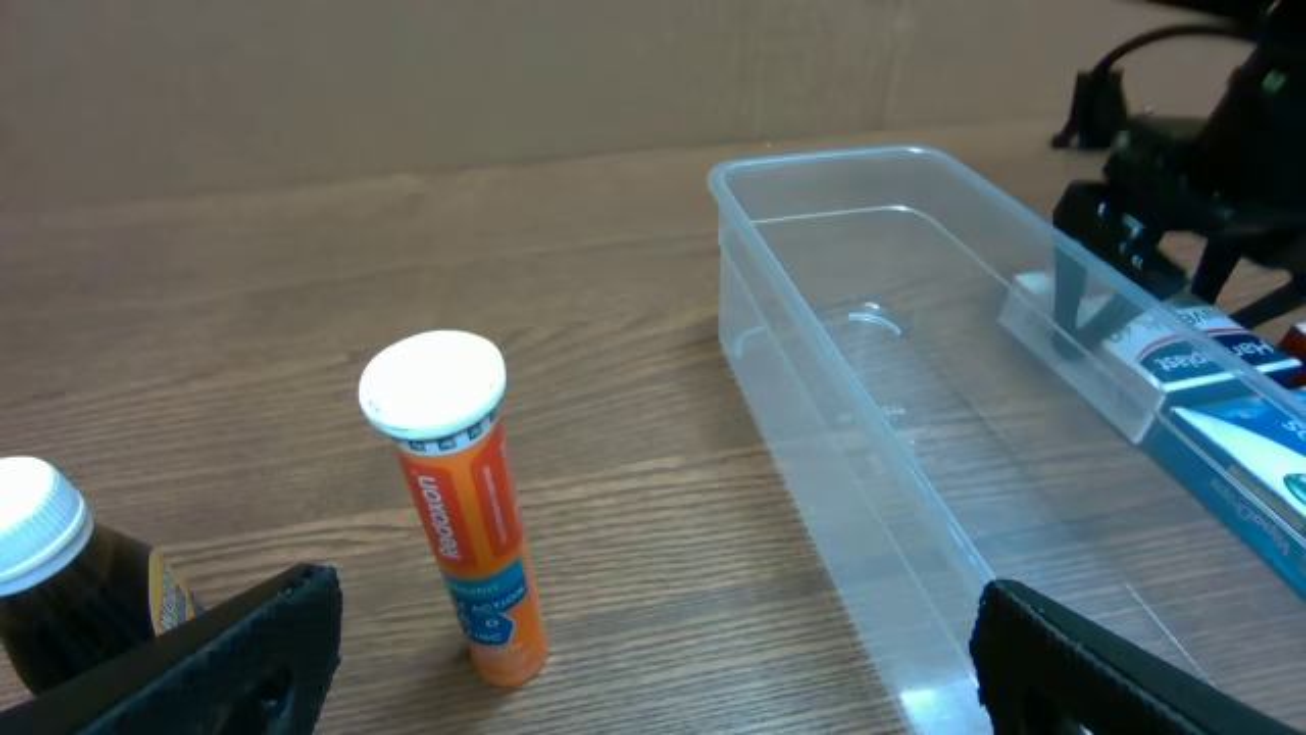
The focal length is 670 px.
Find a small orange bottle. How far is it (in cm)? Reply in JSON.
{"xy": [433, 384], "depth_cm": 15.4}
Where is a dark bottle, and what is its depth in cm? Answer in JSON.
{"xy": [96, 595], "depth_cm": 17.0}
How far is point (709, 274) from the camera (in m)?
0.443
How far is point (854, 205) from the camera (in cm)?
36.2
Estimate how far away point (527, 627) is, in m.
0.215
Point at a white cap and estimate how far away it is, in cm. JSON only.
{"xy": [47, 523], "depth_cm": 16.1}
